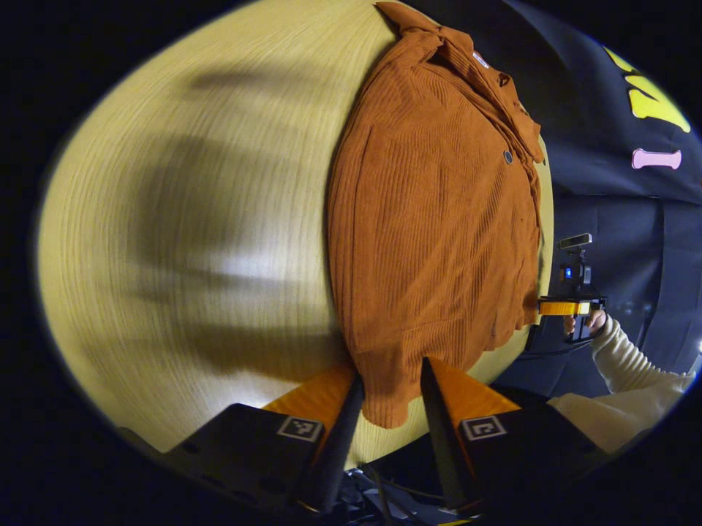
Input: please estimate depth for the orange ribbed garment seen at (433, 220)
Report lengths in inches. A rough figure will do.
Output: 6 inches
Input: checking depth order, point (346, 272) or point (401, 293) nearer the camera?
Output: Point (346, 272)
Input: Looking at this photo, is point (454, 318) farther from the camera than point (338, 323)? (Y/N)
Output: Y
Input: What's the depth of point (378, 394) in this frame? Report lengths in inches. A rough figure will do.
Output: 5 inches
